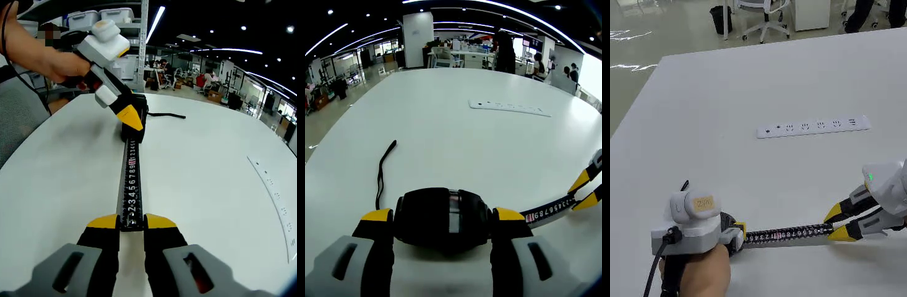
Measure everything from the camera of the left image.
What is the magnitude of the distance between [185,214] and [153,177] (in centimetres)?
7.1

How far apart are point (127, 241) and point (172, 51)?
6563mm

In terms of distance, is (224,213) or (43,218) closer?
(43,218)

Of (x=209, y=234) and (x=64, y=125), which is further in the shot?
(x=64, y=125)

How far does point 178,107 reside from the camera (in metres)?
0.463

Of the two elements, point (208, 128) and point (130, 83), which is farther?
point (130, 83)

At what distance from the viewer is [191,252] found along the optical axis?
4.9cm

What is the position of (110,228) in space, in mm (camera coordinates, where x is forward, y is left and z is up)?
(75, 24, -55)

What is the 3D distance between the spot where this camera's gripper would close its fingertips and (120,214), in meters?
0.018

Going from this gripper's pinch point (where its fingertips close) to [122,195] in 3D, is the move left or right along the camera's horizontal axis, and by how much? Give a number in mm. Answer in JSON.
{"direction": "left", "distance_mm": 19}

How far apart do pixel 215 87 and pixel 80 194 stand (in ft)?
17.384

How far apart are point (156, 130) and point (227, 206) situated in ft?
0.712

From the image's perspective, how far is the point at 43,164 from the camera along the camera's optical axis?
0.172m

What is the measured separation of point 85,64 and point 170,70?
4511mm

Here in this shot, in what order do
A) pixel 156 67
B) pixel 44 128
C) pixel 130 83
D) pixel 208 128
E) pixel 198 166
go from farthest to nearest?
1. pixel 156 67
2. pixel 130 83
3. pixel 208 128
4. pixel 44 128
5. pixel 198 166

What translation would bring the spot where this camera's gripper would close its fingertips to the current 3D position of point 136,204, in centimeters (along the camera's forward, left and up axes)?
(0.2, 0.2, 0.7)

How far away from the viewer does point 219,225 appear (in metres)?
0.131

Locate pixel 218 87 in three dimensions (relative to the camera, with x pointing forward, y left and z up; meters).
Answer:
(4.008, -2.687, 2.292)

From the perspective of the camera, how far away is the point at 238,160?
0.816 feet

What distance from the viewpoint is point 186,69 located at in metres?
5.110

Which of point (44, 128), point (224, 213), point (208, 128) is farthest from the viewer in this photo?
point (208, 128)

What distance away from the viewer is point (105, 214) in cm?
13.2

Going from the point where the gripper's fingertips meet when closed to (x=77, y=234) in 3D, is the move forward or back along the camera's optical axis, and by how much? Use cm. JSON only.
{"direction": "back", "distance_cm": 1.9}

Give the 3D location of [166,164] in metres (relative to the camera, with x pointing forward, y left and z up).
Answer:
(0.213, -0.030, -0.027)

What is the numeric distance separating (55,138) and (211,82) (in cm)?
527.6

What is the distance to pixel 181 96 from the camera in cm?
360.1

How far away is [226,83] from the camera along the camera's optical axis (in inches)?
157.19
